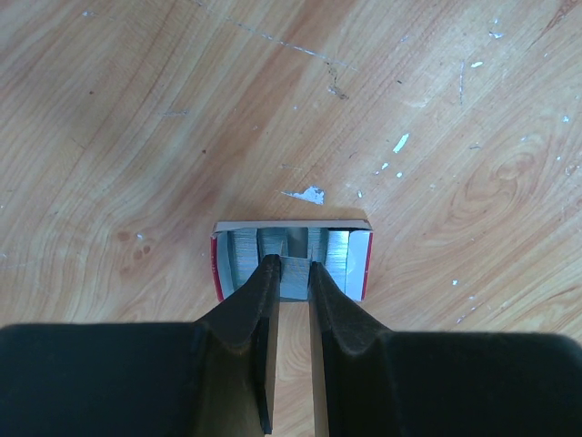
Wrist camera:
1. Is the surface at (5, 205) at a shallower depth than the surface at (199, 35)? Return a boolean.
False
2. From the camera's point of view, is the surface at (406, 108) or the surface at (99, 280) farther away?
The surface at (99, 280)
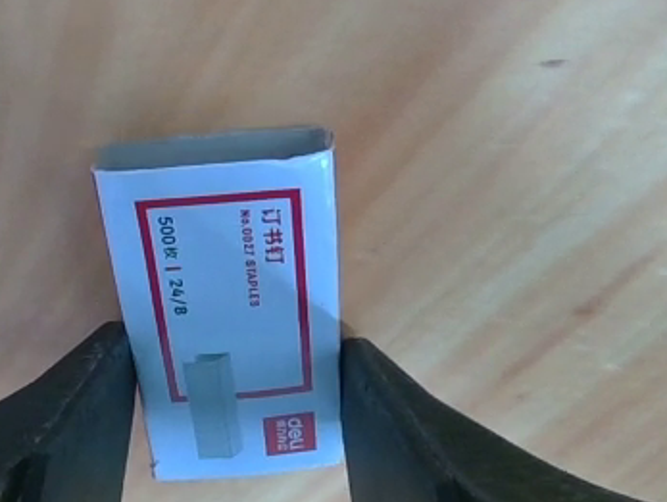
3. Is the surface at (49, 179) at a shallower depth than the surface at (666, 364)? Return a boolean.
True
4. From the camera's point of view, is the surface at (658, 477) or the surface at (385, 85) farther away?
The surface at (658, 477)
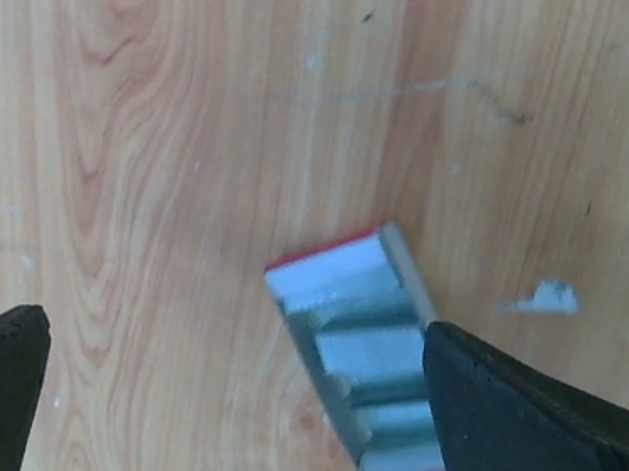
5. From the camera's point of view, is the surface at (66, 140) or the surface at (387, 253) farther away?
The surface at (66, 140)
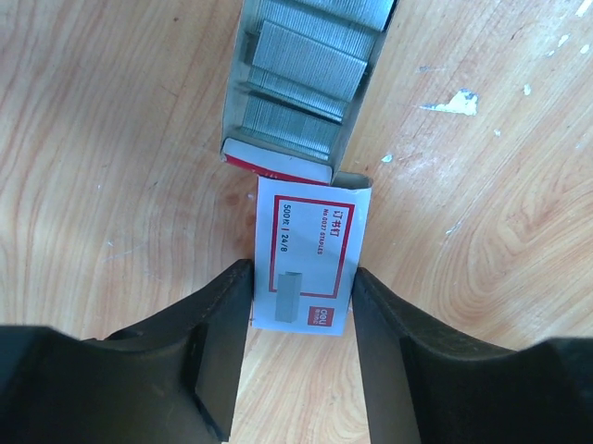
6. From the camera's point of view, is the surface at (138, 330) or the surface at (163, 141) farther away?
The surface at (163, 141)
